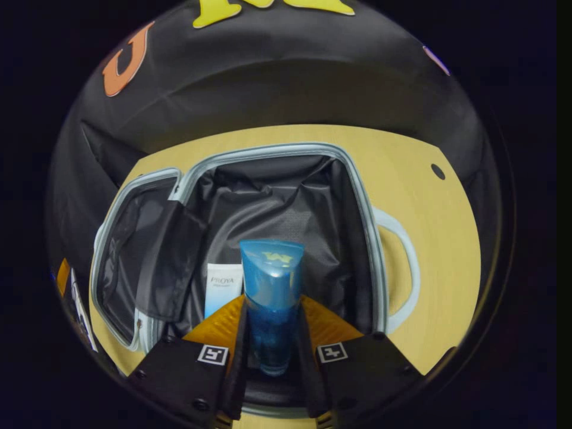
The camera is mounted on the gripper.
Query: Please give distance of point [319, 214] from point [230, 338]. Use metres. Number only.
Result: 0.223
Query: Distance from point [325, 239] to point [416, 142]? Use metres. Number only.
Result: 0.434
Query: What's farther from the viewpoint: point [416, 142] or point [230, 338]?
Result: point [416, 142]
